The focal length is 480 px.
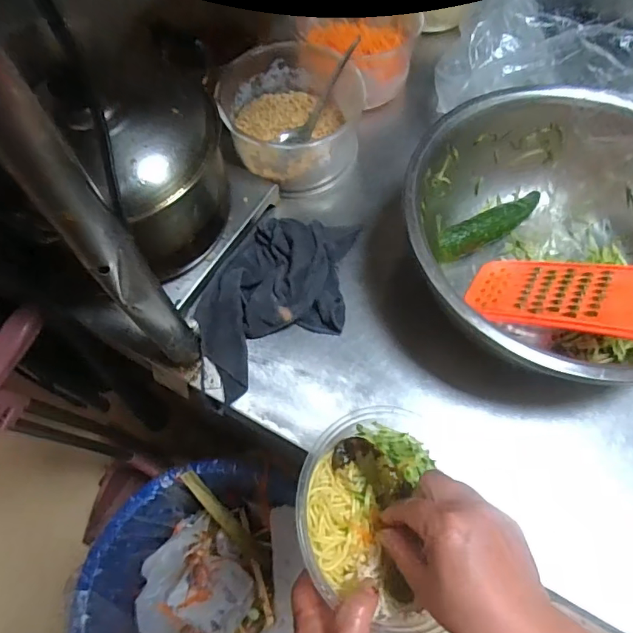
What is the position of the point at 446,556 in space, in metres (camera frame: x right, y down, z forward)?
(0.079, 0.146, 0.296)

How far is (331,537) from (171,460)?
2.692 ft

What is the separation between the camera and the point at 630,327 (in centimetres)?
43.5

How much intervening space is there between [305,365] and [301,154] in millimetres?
248

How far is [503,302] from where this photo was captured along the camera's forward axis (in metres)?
0.521

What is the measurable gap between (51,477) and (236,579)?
2.405 feet

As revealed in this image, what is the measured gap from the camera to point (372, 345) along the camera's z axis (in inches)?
21.29

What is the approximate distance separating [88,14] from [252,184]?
0.268 m

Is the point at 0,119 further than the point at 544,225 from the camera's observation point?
No

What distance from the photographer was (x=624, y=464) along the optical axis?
481 mm

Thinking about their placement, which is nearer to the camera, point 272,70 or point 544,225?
point 544,225

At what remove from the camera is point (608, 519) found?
1.534 feet

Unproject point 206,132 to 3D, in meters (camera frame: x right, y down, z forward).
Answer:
(-0.107, -0.180, 0.474)

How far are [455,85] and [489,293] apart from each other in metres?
0.319

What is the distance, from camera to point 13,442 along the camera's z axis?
1320mm

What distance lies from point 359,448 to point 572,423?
0.805 feet

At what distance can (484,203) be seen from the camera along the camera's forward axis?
626 millimetres

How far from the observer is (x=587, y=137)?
56.1cm

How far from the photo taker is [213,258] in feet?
1.836

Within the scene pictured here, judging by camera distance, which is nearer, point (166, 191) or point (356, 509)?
point (356, 509)

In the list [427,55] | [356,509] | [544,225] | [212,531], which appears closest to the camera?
[356,509]

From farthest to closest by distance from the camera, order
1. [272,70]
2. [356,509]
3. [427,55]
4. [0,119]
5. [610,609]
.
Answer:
[427,55]
[272,70]
[610,609]
[356,509]
[0,119]

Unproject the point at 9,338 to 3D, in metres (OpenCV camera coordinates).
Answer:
(-0.358, 0.026, 0.563)
